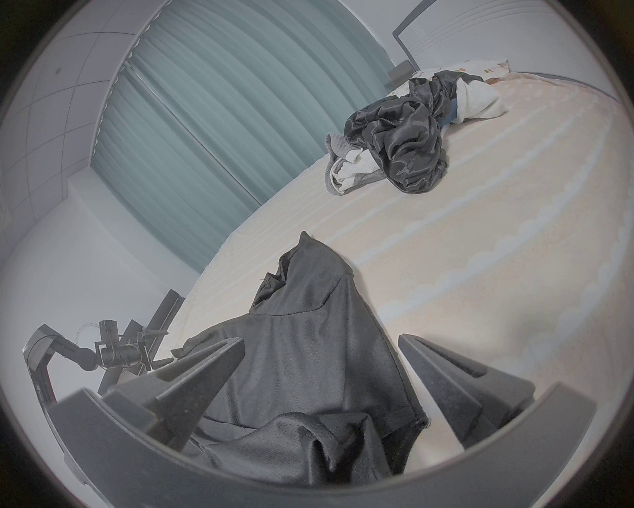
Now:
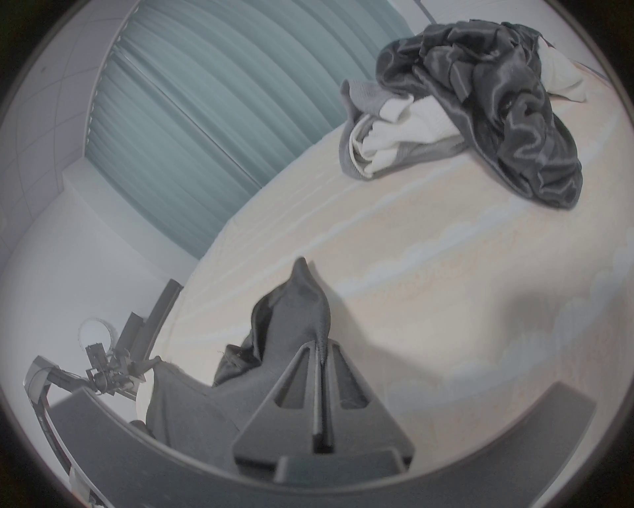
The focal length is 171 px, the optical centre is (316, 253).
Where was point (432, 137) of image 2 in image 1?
[370, 170]
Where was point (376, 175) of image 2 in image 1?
[346, 192]
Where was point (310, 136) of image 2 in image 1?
[304, 160]
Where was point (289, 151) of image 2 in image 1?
[286, 173]
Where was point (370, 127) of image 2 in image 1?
[341, 165]
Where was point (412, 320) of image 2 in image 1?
[351, 243]
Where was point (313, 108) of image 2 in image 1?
[307, 135]
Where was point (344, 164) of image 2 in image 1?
[328, 186]
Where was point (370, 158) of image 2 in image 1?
[341, 182]
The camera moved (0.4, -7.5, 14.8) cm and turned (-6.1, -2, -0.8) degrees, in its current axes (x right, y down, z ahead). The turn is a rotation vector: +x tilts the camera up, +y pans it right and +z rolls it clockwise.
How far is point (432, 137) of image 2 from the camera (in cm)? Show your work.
Match in image 1: (370, 170)
Lens distortion: too large to triangulate
Depth by eye ≈ 12.0 cm
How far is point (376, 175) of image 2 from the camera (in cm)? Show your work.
Match in image 1: (346, 192)
Lens distortion: too large to triangulate
Depth by eye ≈ 20.0 cm
